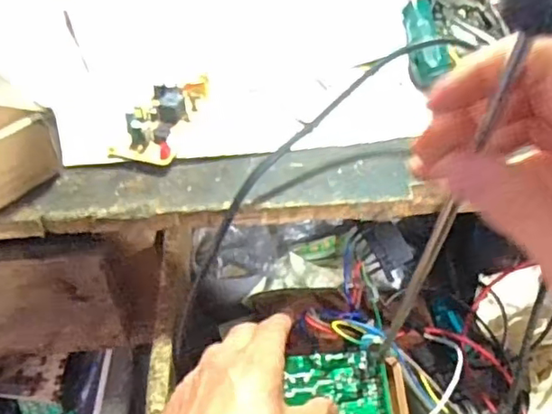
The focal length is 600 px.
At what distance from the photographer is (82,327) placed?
0.521 m

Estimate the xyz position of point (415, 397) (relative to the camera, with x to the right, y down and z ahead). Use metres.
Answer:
(0.107, 0.147, 0.467)

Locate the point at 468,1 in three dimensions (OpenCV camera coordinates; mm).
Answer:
(176, -188, 556)

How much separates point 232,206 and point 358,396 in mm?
158

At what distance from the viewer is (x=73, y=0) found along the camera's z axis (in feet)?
1.945

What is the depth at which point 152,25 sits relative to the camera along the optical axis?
57.1 cm

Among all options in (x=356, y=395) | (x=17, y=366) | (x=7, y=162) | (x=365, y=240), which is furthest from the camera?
(x=17, y=366)

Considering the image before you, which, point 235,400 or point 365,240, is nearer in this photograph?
point 235,400

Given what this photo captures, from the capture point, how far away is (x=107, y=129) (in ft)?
1.414

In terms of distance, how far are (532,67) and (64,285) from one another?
1.318 feet

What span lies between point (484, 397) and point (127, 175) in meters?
0.330

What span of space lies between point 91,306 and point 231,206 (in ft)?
0.622

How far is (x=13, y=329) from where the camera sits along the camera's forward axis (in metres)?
0.527

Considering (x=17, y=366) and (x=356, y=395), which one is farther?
(x=17, y=366)

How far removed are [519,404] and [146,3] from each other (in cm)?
49.0

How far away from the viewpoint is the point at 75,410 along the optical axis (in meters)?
0.869

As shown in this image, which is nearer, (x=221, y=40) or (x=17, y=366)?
(x=221, y=40)

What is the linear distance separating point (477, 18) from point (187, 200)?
0.332 metres

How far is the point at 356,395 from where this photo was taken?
0.419 meters

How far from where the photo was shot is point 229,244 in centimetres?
54.2

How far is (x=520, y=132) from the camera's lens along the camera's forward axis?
234 millimetres

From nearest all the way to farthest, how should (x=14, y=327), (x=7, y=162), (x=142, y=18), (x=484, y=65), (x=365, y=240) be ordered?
(x=484, y=65), (x=7, y=162), (x=365, y=240), (x=14, y=327), (x=142, y=18)

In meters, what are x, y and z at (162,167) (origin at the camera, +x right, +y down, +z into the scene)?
(-0.079, -0.027, 0.420)
